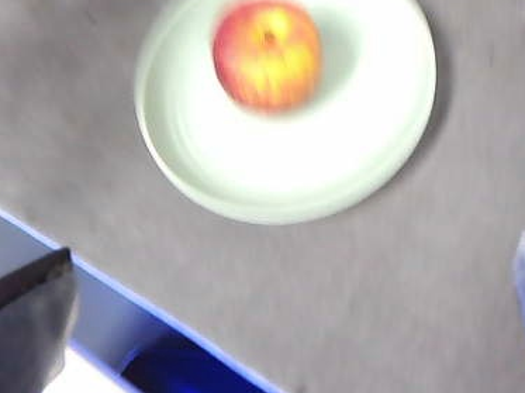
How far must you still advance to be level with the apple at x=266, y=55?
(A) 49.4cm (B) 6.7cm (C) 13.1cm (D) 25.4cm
D
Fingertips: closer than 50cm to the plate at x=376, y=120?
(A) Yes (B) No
A
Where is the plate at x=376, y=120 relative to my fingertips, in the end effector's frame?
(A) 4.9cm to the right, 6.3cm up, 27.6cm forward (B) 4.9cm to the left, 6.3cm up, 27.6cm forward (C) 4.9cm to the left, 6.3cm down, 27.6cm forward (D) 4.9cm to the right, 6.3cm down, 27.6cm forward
D
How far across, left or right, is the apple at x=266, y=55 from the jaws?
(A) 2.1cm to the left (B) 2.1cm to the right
A
